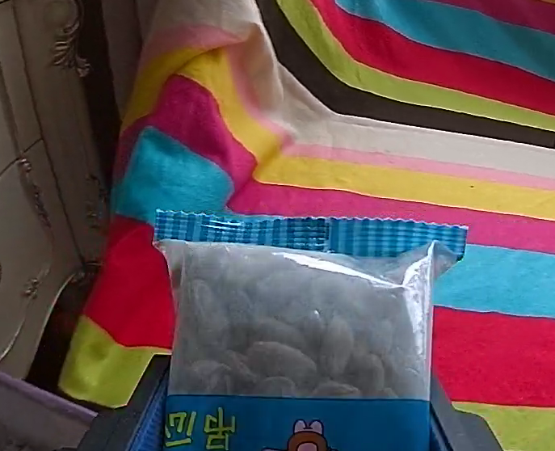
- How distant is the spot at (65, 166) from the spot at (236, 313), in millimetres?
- About 452 mm.
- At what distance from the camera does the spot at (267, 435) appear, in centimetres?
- About 9.4 cm.
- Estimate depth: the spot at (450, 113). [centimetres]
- About 49.4 cm.
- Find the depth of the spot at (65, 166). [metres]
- About 0.495 m.
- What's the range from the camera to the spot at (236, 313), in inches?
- About 4.2 in.
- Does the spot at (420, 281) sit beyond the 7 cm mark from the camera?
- Yes.
